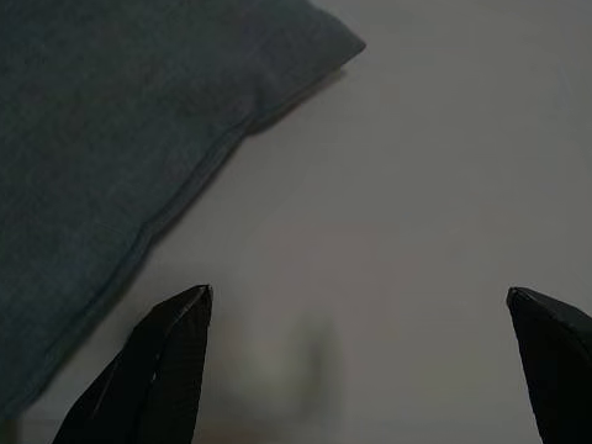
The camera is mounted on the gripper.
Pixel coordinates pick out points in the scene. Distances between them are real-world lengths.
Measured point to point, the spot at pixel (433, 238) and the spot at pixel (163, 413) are 27.1 centimetres apart.
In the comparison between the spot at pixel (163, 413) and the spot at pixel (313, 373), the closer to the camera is the spot at pixel (163, 413).
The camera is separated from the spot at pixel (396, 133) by 35.9 centimetres.
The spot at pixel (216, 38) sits 26.7 centimetres from the camera.
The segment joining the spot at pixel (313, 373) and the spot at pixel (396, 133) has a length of 18.0 centimetres.
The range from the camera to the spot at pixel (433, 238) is 32.6 centimetres.
